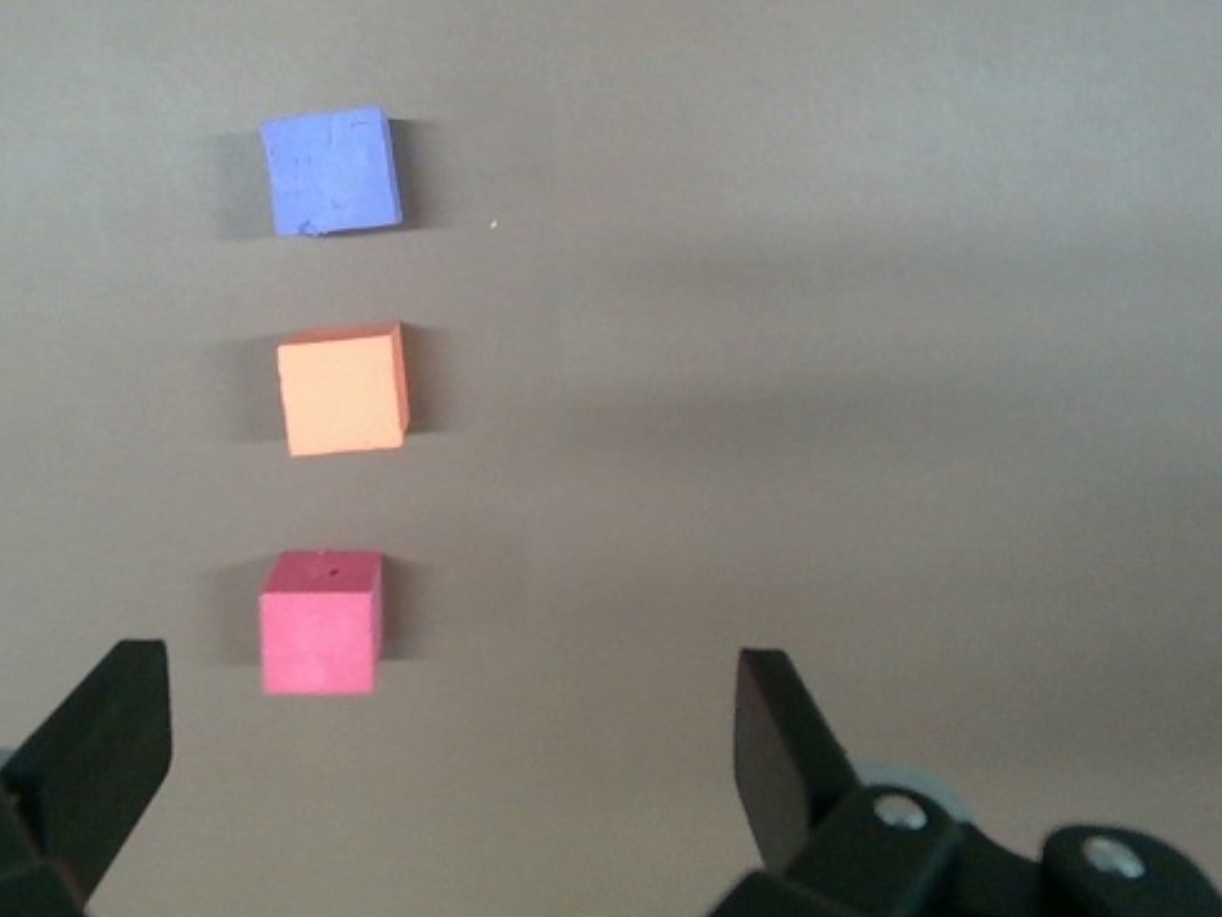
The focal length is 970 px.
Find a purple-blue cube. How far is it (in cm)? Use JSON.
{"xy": [334, 165], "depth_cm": 48.7}
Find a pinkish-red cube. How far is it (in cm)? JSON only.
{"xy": [321, 595], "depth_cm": 52.2}
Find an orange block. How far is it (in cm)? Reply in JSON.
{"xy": [343, 376], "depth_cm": 50.4}
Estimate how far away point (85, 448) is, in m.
0.560
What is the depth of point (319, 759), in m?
0.596
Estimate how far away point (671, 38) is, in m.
0.544
